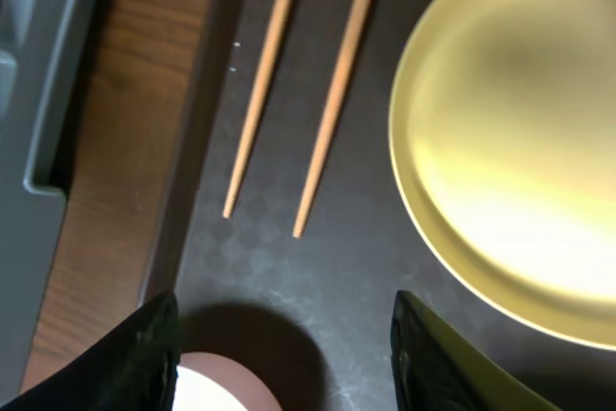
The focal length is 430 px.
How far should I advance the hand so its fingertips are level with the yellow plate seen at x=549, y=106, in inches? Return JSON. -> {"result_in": 4.8}
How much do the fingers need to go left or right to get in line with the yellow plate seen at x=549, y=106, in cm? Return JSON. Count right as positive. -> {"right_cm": 12.4}
